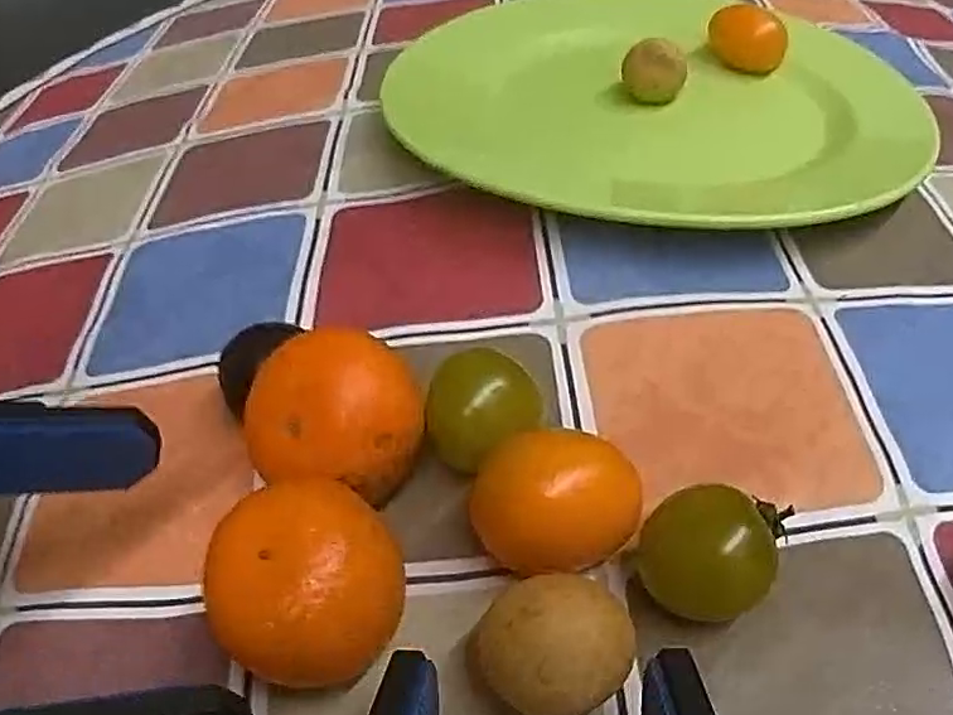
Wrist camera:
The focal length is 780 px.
Question: What's the tan fruit at (x=552, y=643)'s width? (in m) Use a full sentence.
Answer: Edge to edge, the tan fruit at (x=552, y=643) spans 0.027 m.

Question: Measure the tan fruit at (x=552, y=643) to the green plate at (x=511, y=97), straight line. (in m) Use a full sentence.
Answer: The straight-line distance between the tan fruit at (x=552, y=643) and the green plate at (x=511, y=97) is 0.241 m.

Question: Work out which of the tan fruit at (x=552, y=643) and the green plate is closer to the camera. Use a full sentence.
Answer: Weighing the tan fruit at (x=552, y=643) against the green plate for camera distance, the nearer is the tan fruit.

